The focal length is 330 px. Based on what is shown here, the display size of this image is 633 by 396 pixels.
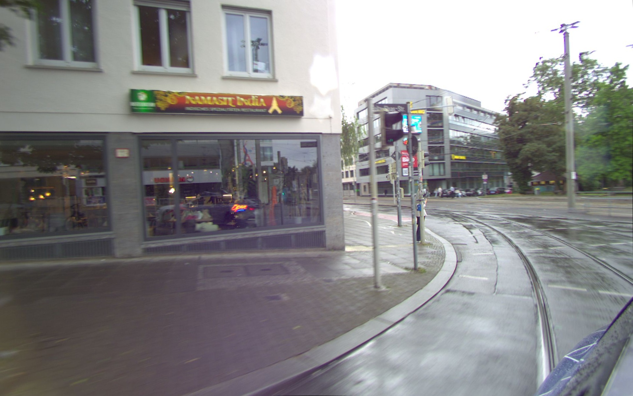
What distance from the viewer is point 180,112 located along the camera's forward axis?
7566 millimetres

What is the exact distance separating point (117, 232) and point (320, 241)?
4.87 m

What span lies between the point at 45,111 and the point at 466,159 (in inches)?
2758

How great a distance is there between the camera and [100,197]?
24.7 ft

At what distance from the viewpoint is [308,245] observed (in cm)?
873

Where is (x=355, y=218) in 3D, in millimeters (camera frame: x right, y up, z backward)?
(2785, -1501, -20847)

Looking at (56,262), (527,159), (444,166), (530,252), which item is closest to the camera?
(56,262)

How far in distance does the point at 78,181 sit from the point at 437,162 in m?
60.4

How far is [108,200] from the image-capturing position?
7.27m

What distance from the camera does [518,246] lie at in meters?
9.51

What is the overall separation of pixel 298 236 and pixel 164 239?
3.26 m

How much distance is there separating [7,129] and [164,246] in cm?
382

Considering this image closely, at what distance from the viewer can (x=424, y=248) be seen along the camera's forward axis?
9.91 metres

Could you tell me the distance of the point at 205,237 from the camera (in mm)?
7898

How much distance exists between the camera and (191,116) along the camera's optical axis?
782cm

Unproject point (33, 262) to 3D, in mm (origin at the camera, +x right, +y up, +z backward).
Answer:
(-5760, -1365, -6767)

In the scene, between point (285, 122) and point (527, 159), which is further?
point (527, 159)

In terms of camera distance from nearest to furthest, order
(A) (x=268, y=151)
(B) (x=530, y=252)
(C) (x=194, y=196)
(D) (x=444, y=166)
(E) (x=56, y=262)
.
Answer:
(E) (x=56, y=262) → (B) (x=530, y=252) → (A) (x=268, y=151) → (C) (x=194, y=196) → (D) (x=444, y=166)

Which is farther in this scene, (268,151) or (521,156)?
(521,156)

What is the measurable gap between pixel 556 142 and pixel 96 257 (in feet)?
169

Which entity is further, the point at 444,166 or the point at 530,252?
the point at 444,166

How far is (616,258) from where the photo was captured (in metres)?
7.47

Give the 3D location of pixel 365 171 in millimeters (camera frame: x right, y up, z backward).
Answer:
(12122, 4961, -74066)
